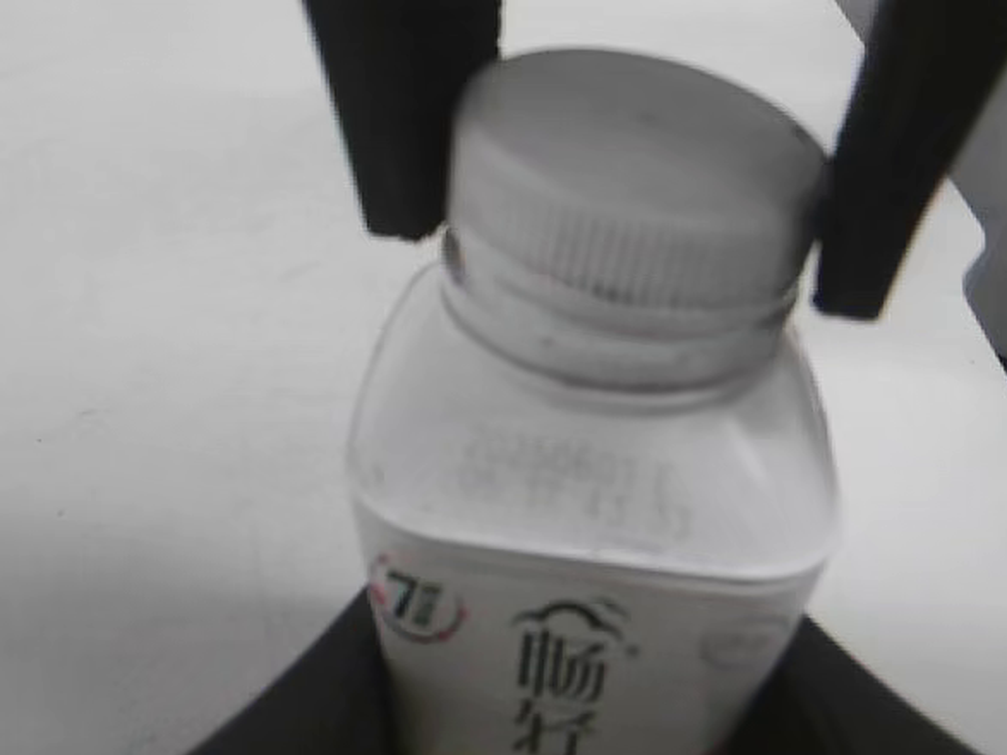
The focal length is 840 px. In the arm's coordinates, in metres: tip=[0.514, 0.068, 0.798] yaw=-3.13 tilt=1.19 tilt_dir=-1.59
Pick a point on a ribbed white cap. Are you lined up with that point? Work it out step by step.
Ribbed white cap: pixel (637, 189)
Where the gripper would land if lowered straight down: (567, 632)
Error right in the picture ≈ 0.000 m
Error up in the picture ≈ 0.004 m
Picture right, in the arm's axes = (cos(yaw), sin(yaw)) = (cos(-3.13), sin(-3.13)) = (-1.000, -0.012)
Picture up, in the arm's axes = (-sin(yaw), cos(yaw)) = (0.012, -1.000)
Move = error right × picture right + error up × picture up = 0.000 × (-1.000, -0.012) + 0.004 × (0.012, -1.000) = (0.000, -0.004) m
Goal = tip + move = (0.514, 0.068) + (0.000, -0.004) = (0.514, 0.064) m
Distance to move = √(0.000² + (-0.004)²) = 0.004 m
Lined up (within 0.02 m)? 0.004 < 0.02, so yes
